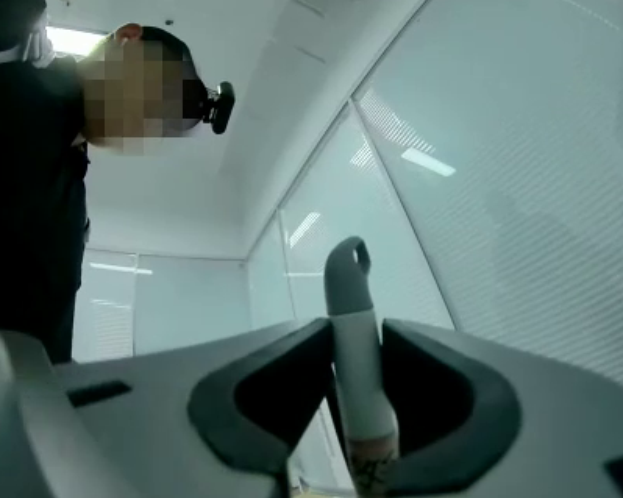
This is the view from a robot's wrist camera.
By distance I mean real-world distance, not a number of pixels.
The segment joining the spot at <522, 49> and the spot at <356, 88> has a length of 0.88m.
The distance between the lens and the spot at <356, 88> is 1.11m.
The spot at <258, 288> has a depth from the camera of 2.32m.
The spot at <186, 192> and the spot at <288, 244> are 1.74m apart.
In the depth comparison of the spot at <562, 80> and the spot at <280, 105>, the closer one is the spot at <562, 80>.
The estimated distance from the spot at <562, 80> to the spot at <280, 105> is 2.20m.
